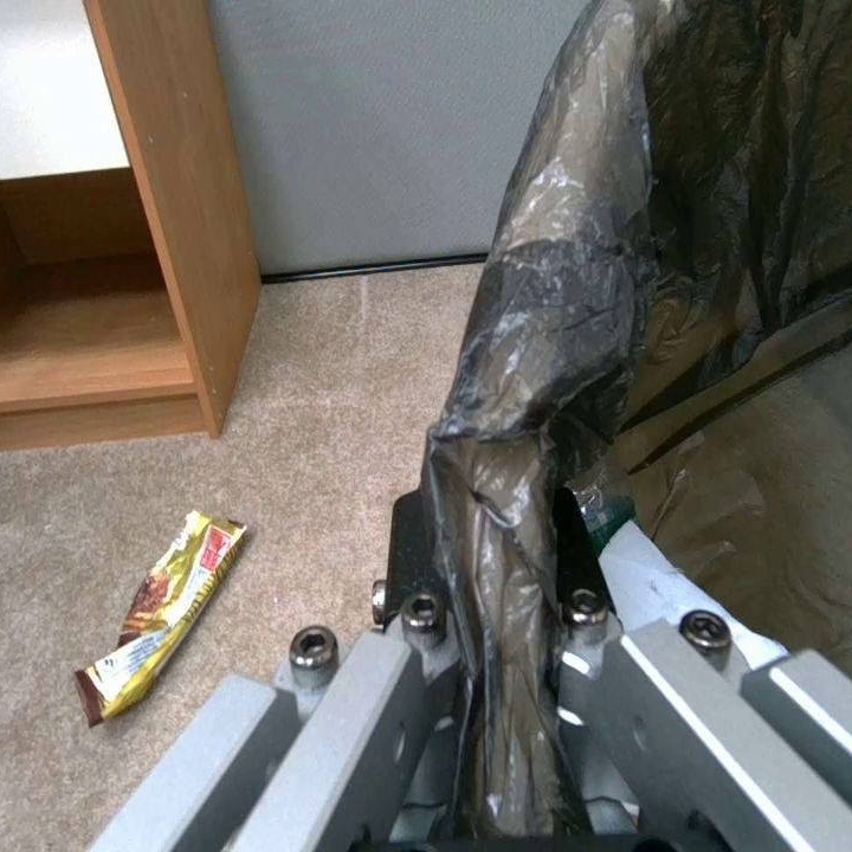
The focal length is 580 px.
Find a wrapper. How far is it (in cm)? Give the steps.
Location: (184, 578)
Edges: (133, 601), (183, 637)
Apparent size = √((183 - 133)² + (637 - 601)²) = 62 px
Physical size ≈ 5.5 cm
Depth = focal length × physical size / apparent size = 580 × 5.5 / 62 = 51.5 cm
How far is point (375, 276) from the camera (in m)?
0.830
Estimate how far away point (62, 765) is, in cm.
45.1
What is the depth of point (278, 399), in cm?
68.6
